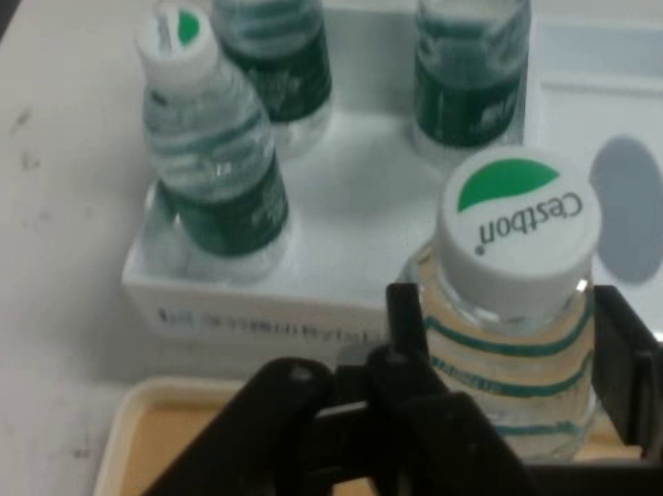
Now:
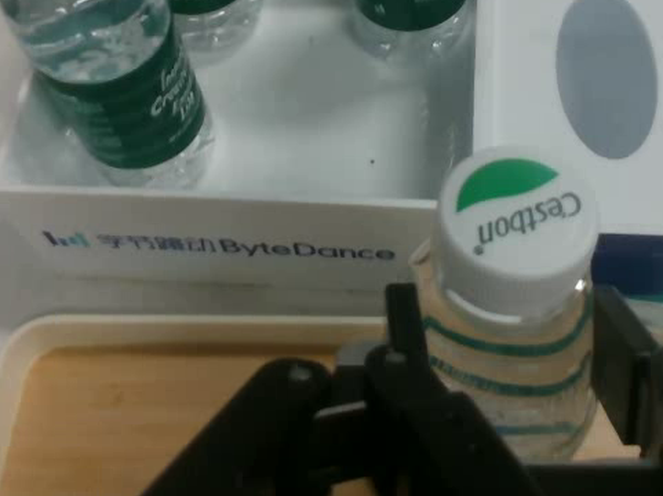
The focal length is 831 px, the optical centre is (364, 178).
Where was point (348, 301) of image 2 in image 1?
hidden
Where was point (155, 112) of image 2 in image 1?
[254, 219]
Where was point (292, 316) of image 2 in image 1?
hidden
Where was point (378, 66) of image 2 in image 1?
[431, 172]
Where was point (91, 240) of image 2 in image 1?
[196, 319]
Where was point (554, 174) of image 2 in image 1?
moved
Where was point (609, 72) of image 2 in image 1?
[629, 210]
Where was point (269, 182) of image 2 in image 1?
[337, 270]
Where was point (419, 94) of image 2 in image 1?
hidden
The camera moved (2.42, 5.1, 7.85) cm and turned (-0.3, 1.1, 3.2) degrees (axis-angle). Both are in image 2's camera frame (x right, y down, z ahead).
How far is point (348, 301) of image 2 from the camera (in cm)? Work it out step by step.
In image 1: hidden, so can't triangulate
Depth ≈ 37.8 cm
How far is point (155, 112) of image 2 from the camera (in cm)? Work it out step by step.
In image 1: (254, 219)
Lens distortion: small
Without the rotation = (254, 219) rotated by (0.3, -1.1, -3.2) degrees = (240, 221)
Disparity in y = 221 - 112 = 109 px
Pixels from centre = 221 - 178 = 43 px
Depth = (focal length * move down - pixels from centre * move ahead) / disparity = (831 * 5.1 - 43 * 7.85) / 109 = (4238.1 - 337.55) / 109 = 3900.55 / 109 = 35.8 cm
